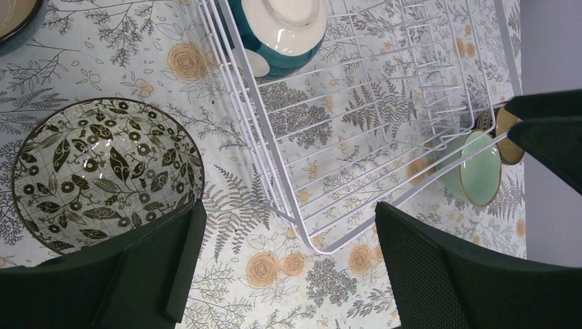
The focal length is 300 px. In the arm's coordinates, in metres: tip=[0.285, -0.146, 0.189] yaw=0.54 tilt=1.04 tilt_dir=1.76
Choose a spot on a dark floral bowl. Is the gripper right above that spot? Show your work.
Dark floral bowl: at (20, 25)
Spot straight below the gripper: (201, 195)
Offset right in the picture ≈ -0.139 m
Offset up in the picture ≈ 0.123 m
Picture right, in the arm's axes = (cos(yaw), sin(yaw)) = (cos(0.54), sin(0.54)) = (0.858, 0.514)
Picture up, in the arm's axes = (-sin(yaw), cos(yaw)) = (-0.514, 0.858)
Move = offset right × picture right + offset up × picture up = -0.139 × (0.858, 0.514) + 0.123 × (-0.514, 0.858) = (-0.182, 0.034) m
Goal = tip + move = (0.285, -0.146) + (-0.182, 0.034) = (0.103, -0.112) m
Length of the move = √((-0.182)² + 0.034²) = 0.185 m
Lined up (within 0.02 m)? 0.185 ≥ 0.02, so no
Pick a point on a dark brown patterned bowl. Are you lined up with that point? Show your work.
Dark brown patterned bowl: at (110, 169)
Spot straight below the gripper: (201, 195)
Offset right in the picture ≈ -0.082 m
Offset up in the picture ≈ 0.023 m
Picture right, in the arm's axes = (cos(yaw), sin(yaw)) = (cos(0.54), sin(0.54)) = (0.858, 0.514)
Picture up, in the arm's axes = (-sin(yaw), cos(yaw)) = (-0.514, 0.858)
Move = offset right × picture right + offset up × picture up = -0.082 × (0.858, 0.514) + 0.023 × (-0.514, 0.858) = (-0.082, -0.022) m
Goal = tip + move = (0.285, -0.146) + (-0.082, -0.022) = (0.203, -0.168) m
Length of the move = √((-0.082)² + (-0.022)²) = 0.085 m
Lined up (within 0.02 m)? 0.085 ≥ 0.02, so no
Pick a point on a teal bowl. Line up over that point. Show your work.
Teal bowl: at (471, 181)
Spot straight below the gripper: (201, 195)
Offset right in the picture ≈ 0.425 m
Offset up in the picture ≈ 0.021 m
Picture right, in the arm's axes = (cos(yaw), sin(yaw)) = (cos(0.54), sin(0.54)) = (0.858, 0.514)
Picture up, in the arm's axes = (-sin(yaw), cos(yaw)) = (-0.514, 0.858)
Move = offset right × picture right + offset up × picture up = 0.425 × (0.858, 0.514) + 0.021 × (-0.514, 0.858) = (0.354, 0.236) m
Goal = tip + move = (0.285, -0.146) + (0.354, 0.236) = (0.639, 0.090) m
Length of the move = √(0.354² + 0.236²) = 0.425 m
Lined up already (within 0.02 m)? 0.425 ≥ 0.02, so no
